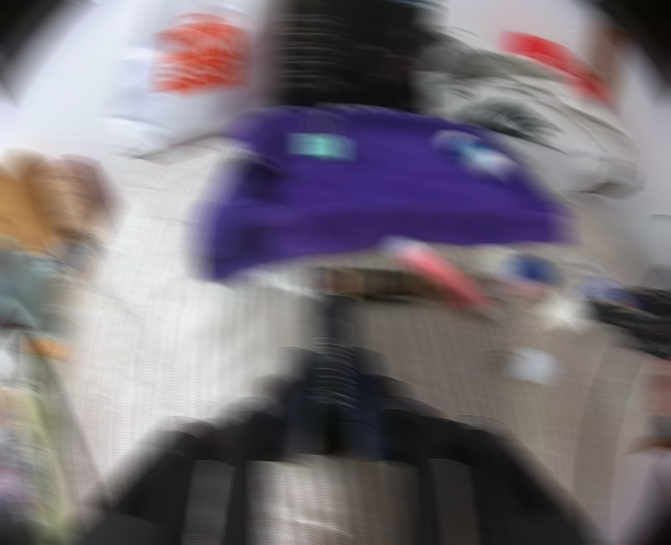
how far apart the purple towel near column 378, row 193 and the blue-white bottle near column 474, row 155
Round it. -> 6 inches
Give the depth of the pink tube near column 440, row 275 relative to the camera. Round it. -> 7 inches
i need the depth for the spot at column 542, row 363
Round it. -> 5 inches
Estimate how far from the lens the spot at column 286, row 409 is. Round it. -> 3 inches
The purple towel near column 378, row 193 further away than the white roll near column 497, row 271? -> yes
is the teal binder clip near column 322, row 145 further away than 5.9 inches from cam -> yes
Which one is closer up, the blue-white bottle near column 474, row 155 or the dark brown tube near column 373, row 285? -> the dark brown tube
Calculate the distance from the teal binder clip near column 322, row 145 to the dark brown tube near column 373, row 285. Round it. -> 7 inches
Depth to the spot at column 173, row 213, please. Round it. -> 8 inches
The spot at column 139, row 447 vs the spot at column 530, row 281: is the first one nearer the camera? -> yes
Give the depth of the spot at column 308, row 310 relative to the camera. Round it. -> 7 inches
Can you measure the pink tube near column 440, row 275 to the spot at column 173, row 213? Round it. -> 10 inches
